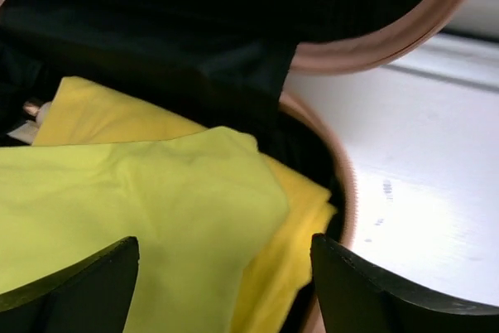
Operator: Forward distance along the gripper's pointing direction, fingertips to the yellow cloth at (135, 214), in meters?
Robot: Around 0.047 m to go.
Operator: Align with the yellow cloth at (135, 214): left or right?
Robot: Left!
